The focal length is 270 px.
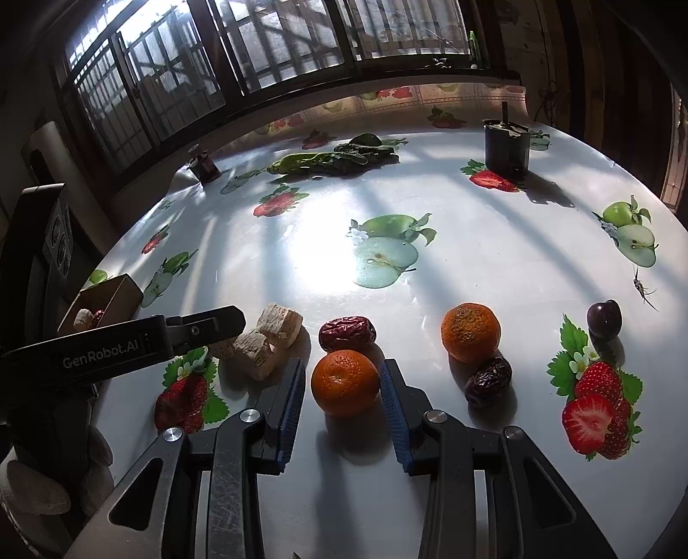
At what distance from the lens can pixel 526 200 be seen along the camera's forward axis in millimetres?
206

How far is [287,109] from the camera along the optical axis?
97.0 cm

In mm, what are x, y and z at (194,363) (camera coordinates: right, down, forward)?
(-112, 51, 176)

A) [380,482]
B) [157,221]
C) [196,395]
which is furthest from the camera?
[157,221]

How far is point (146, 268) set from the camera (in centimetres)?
32.3

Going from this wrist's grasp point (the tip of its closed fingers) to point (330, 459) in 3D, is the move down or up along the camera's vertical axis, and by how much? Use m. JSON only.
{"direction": "down", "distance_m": 0.045}

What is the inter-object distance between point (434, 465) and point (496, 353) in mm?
88

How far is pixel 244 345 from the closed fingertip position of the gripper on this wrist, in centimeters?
6.0

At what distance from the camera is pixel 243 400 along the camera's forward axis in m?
0.147

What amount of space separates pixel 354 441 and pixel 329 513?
4.0cm

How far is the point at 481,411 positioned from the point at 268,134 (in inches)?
26.11

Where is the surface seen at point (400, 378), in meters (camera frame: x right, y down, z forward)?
(0.024, 0.033, 0.102)

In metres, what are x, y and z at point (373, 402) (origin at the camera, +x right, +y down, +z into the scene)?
(0.016, 0.051, 0.119)

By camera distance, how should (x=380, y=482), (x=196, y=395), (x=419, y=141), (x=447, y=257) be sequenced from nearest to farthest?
(x=380, y=482) → (x=196, y=395) → (x=447, y=257) → (x=419, y=141)

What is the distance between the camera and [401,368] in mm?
138

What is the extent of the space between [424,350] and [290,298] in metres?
0.104

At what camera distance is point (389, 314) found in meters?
0.163

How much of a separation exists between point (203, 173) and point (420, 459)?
693mm

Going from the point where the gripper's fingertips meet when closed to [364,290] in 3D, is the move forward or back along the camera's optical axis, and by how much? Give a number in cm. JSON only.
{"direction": "forward", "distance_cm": 5.2}

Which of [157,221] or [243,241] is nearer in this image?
[243,241]

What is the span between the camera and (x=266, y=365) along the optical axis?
0.490ft

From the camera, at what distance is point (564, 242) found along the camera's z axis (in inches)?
6.29

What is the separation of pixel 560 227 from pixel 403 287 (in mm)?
169

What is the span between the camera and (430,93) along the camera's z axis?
1.303 ft

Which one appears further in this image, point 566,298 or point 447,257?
point 447,257

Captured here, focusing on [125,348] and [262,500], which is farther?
[262,500]

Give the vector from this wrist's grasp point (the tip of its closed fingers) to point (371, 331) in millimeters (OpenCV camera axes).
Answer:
(16, -17, 14)
